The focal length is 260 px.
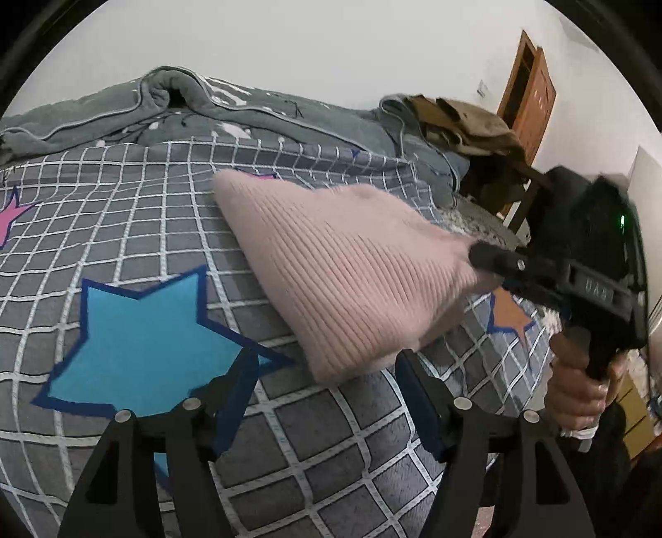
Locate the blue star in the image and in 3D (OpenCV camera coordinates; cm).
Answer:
(140, 331), at (-11.7, 2.7, 12.8)

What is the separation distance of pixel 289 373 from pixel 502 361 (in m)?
0.245

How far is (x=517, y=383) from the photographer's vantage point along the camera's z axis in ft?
0.740

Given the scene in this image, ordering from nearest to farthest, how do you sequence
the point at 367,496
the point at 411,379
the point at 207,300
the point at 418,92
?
the point at 411,379 < the point at 367,496 < the point at 207,300 < the point at 418,92

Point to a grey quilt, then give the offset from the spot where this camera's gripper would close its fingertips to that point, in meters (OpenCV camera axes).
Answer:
(173, 103), offset (-0.306, -0.404, 0.209)

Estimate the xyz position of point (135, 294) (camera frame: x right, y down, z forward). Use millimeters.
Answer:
(-139, 5, 146)

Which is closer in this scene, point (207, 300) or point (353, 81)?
point (207, 300)

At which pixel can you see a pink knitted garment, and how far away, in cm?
[352, 272], 15.4 cm

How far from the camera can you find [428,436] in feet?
0.232

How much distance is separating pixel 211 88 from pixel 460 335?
0.697 meters

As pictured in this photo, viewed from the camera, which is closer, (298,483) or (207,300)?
(298,483)

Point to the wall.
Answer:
(289, 42)

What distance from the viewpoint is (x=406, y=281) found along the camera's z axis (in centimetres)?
15.7

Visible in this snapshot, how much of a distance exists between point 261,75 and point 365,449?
0.954 m

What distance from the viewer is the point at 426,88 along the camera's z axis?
83.3 cm

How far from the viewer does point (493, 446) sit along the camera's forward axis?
5.8cm

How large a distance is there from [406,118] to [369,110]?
29.8 centimetres

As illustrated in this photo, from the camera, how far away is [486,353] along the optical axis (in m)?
0.231

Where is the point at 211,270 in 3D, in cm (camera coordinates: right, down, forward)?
(-9.6, -1.5, 19.6)

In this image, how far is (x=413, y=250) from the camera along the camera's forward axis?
6.80 inches

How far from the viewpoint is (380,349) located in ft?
0.440
